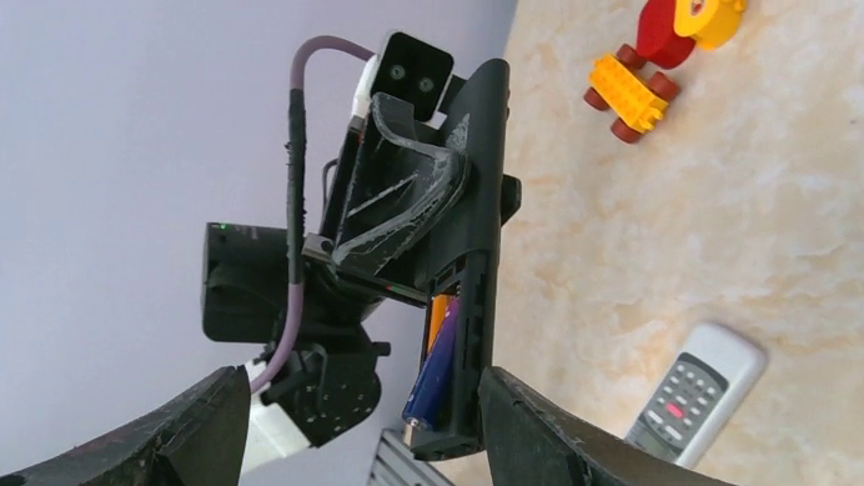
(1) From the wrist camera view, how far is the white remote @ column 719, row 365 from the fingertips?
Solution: 34.2 cm.
